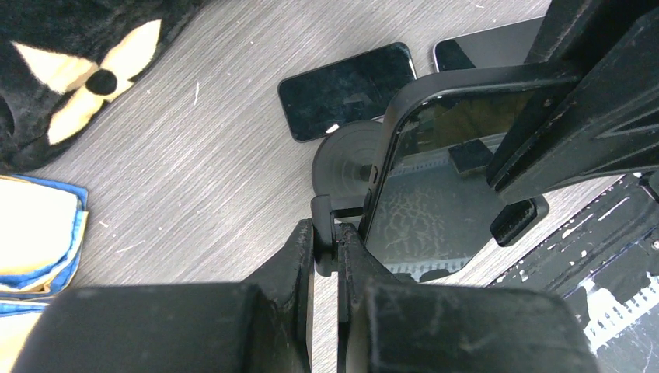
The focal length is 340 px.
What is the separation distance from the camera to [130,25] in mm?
316

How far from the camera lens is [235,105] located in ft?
1.228

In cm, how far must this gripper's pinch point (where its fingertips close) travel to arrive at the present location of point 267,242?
24.4

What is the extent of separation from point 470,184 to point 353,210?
0.044 metres

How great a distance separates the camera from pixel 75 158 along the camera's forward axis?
0.385 meters

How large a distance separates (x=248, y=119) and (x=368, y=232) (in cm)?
28.1

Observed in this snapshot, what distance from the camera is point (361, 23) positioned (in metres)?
0.364

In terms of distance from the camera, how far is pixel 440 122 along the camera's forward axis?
0.283 ft

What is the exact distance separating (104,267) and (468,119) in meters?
0.440

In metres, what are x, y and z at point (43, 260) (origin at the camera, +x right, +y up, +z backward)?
(-0.318, -0.080, -0.370)

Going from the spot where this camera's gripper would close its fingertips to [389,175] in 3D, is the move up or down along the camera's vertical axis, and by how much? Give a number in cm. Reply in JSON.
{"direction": "up", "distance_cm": 2.2}

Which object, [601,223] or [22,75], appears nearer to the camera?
[22,75]

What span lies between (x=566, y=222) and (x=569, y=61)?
1.145 feet

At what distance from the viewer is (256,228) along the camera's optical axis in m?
0.380

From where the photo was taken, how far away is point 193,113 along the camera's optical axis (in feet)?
1.237

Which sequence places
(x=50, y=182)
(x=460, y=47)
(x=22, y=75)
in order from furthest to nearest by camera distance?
(x=50, y=182) > (x=460, y=47) > (x=22, y=75)

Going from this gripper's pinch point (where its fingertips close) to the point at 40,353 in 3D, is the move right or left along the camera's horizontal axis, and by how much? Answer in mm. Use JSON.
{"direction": "left", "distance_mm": 24}

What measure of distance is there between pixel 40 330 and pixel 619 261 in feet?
1.572

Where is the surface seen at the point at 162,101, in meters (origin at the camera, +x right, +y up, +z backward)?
(-0.189, 0.099, -0.378)

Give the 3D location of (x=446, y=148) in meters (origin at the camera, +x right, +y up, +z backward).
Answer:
(0.034, 0.012, -0.097)

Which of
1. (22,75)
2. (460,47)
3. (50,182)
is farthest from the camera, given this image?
(50,182)

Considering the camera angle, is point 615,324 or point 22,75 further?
point 615,324

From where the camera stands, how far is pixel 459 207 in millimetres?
128

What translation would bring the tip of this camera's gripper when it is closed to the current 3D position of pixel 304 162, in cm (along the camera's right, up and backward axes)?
(-2.5, 4.7, -22.4)

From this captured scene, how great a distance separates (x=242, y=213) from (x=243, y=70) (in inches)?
6.28

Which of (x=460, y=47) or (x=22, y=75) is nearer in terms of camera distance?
(x=22, y=75)

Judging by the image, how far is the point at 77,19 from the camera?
271 millimetres
